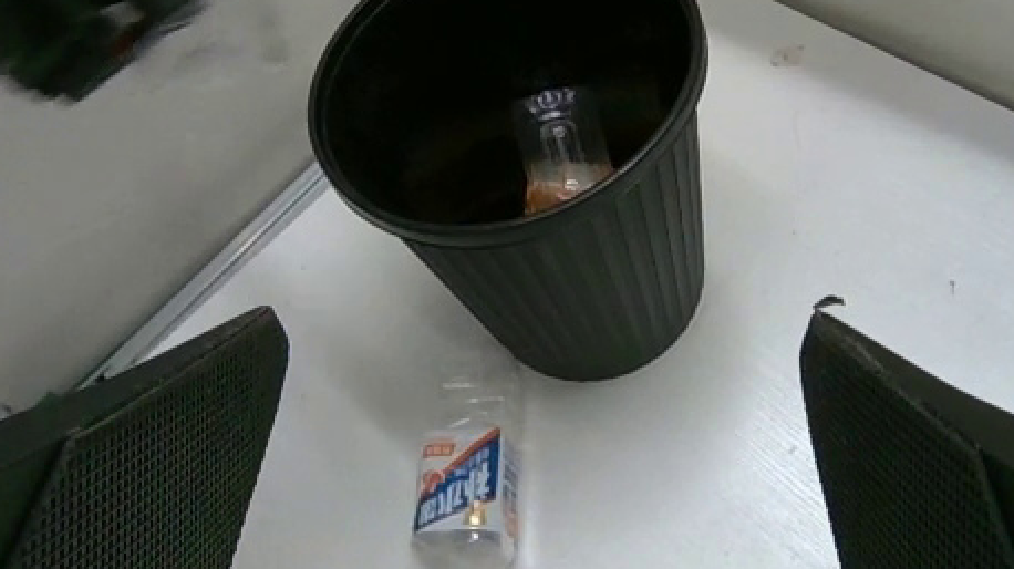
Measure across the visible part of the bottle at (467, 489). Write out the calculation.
True size ≈ 6.9 cm
Opposite edges: (420, 489), (517, 491)
Size in the image = √((517 − 420)² + (491 − 489)²) = 97 px
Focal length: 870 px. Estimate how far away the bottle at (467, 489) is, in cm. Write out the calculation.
Distance = focal length × true size / size in the image = 870 × 6.9 / 97 = 61.9 cm
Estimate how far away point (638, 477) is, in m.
0.631
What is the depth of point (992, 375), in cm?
61.4
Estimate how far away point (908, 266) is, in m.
0.670
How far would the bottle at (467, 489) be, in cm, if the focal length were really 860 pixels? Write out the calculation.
Distance = focal length × true size / size in the image = 860 × 6.9 / 97 = 61.2 cm
